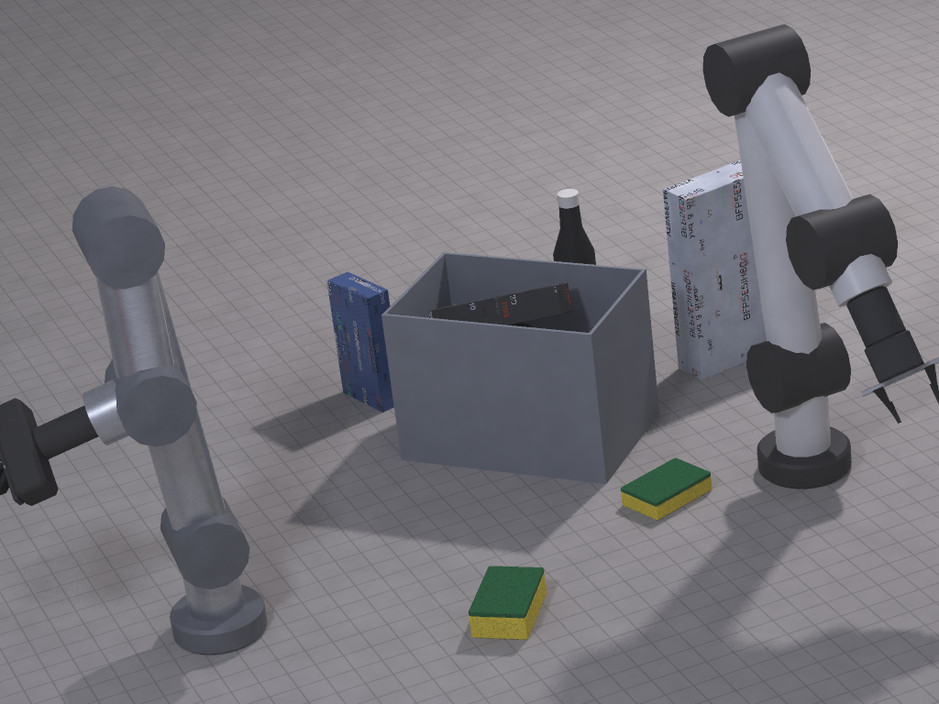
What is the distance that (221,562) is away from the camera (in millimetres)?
3431

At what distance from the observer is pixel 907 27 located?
5.126 m

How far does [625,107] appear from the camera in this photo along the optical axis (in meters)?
4.931

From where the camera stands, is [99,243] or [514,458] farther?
[514,458]

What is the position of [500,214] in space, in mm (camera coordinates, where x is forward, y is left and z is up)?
(4580, -49, 222)

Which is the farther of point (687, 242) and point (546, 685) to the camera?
point (687, 242)

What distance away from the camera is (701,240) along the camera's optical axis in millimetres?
3899

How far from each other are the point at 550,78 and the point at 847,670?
2.019 m

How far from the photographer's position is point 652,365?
12.687ft

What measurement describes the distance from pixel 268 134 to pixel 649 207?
0.807 meters

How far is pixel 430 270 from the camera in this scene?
12.763 feet

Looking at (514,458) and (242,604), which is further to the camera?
(514,458)

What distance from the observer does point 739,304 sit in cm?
397.7

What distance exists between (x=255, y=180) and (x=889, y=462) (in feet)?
4.911

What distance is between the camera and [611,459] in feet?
12.326

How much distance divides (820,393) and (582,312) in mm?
391

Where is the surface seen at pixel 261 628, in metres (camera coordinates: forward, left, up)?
(3.497, 0.255, -0.339)

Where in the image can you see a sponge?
[507,602]
